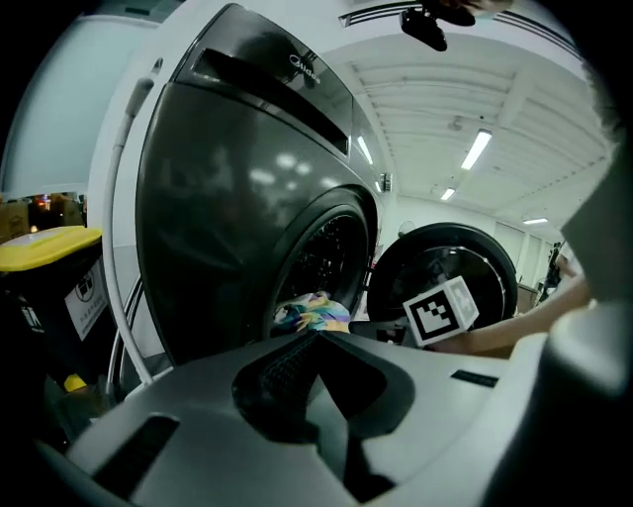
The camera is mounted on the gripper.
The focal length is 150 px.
Estimate the true distance between the spot at (416,136) and the spot at (394,193).
A: 686 centimeters
B: 340 centimeters
Answer:
B
Tell me the distance between the camera and the spot at (416,136).
A: 211 centimeters
B: 685 centimeters
C: 463 centimeters
D: 312 centimeters
Answer:
A
Quick one: depth of the spot at (416,215)?
A: 269 centimeters
B: 528 centimeters
Answer:
B
Where along the depth axis is the spot at (394,193), counting from the camera?
A: 246 centimeters
B: 530 centimeters
Answer:
B
The spot at (448,192) is how far from the camera?
A: 332 centimeters
B: 630 centimeters
Answer:
A
Which of these two is further from the camera: the spot at (441,154), the spot at (238,155)?
A: the spot at (441,154)
B: the spot at (238,155)
Answer:
A
Please report the distance between the lens and the spot at (386,229).
A: 1839 centimeters
B: 578 centimeters
C: 1031 centimeters
Answer:
B
Kindly provide the distance between the spot at (238,155) and the spot at (416,215).
A: 2247 centimeters
B: 679 centimeters
C: 1235 centimeters
Answer:
B
